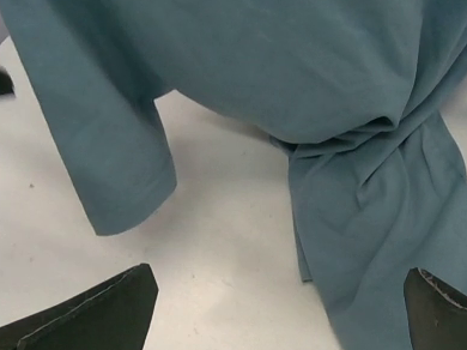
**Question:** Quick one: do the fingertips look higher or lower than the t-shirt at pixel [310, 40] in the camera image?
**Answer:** Lower

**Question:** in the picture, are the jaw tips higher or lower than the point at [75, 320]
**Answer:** Higher

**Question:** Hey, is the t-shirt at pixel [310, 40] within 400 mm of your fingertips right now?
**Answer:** Yes

